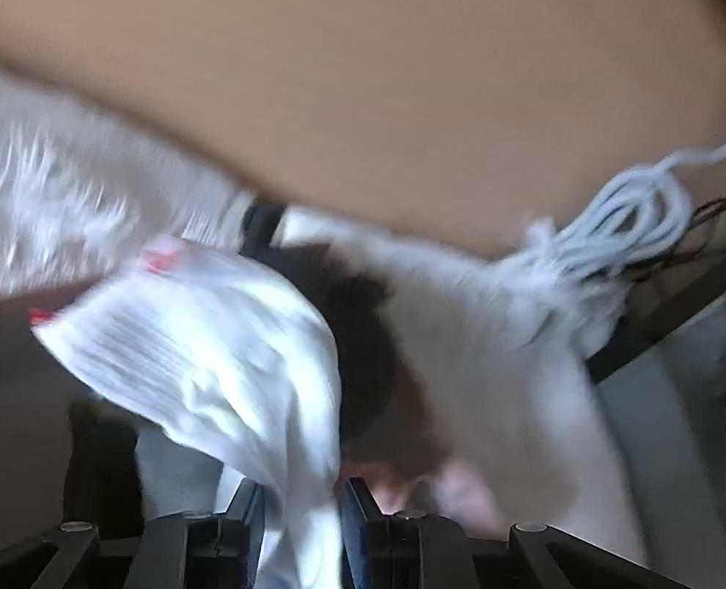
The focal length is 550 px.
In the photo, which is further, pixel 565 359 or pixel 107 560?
pixel 565 359

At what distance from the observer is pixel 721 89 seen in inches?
10.84

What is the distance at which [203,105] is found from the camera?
224 mm

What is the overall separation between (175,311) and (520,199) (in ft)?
0.806

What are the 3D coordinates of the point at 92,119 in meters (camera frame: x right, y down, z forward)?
(-0.098, -0.068, 0.179)

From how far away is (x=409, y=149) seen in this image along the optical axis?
27.4 cm

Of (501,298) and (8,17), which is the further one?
(501,298)

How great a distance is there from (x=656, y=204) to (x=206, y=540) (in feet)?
1.027

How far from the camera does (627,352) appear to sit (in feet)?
1.136

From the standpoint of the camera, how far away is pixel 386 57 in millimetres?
231

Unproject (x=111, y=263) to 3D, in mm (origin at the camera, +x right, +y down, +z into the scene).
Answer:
(-90, -13, 183)

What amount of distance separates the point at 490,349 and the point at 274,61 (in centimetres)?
21.0

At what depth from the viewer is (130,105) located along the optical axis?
21.1 cm

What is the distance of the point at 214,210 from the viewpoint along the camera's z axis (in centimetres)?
22.1

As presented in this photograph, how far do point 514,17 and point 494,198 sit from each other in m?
0.114

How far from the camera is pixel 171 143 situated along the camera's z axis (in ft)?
0.716

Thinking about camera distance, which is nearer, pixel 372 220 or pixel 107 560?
pixel 107 560
